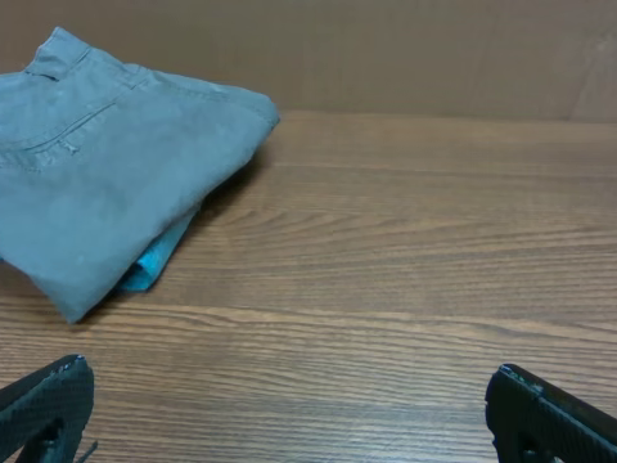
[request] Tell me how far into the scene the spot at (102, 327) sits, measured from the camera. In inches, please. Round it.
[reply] 11
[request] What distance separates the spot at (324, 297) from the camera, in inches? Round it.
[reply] 13
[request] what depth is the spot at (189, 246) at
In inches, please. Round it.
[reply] 14
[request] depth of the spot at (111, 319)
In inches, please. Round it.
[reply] 11
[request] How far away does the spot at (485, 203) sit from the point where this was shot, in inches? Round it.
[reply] 17
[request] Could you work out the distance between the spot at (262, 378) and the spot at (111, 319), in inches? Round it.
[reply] 5
